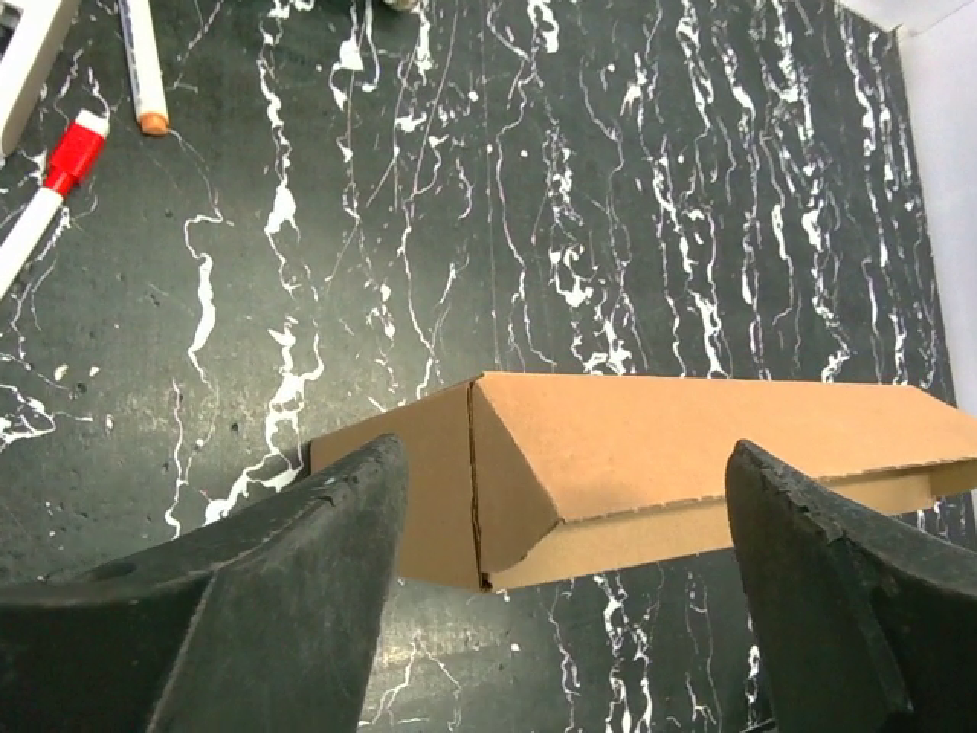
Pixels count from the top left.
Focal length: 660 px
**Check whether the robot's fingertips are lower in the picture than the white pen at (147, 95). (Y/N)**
Y.

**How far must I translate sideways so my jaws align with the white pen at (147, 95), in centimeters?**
Left: 20.1 centimetres.

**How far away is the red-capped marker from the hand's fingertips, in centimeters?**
28.5 centimetres.

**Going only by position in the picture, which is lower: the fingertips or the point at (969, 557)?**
The point at (969, 557).

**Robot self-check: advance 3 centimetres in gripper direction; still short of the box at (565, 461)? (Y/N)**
N.

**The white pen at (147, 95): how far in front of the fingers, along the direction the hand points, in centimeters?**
21.8 centimetres.

